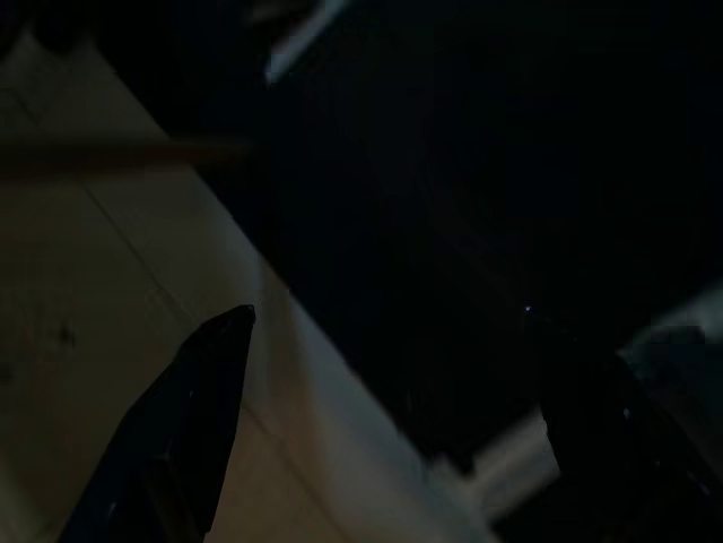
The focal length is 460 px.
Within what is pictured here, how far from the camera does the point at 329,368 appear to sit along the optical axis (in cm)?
58.6

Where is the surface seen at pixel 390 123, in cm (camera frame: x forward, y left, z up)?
(54.5, -2.8, 17.7)

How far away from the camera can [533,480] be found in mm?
517

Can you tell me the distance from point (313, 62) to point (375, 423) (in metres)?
0.46

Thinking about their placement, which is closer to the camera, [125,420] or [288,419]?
[125,420]

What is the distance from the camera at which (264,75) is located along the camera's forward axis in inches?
23.12

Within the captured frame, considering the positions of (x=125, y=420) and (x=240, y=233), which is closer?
(x=125, y=420)

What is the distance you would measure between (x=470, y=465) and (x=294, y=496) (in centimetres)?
24.4

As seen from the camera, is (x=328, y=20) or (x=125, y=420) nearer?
(x=125, y=420)

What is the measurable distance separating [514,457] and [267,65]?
1.876ft

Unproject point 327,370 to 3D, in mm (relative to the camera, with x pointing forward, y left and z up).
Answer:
(587, 51, -128)

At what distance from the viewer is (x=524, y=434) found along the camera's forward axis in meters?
0.52

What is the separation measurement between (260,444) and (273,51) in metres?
0.52

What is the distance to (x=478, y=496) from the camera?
0.54m

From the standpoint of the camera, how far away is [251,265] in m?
0.62

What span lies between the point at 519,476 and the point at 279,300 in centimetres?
36.3

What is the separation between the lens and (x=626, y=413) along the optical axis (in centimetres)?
7.6

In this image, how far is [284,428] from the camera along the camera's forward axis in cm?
61.0

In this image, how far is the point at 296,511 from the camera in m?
0.61

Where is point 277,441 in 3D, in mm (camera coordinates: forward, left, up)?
(613, 121, -231)

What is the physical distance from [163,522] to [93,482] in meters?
0.01
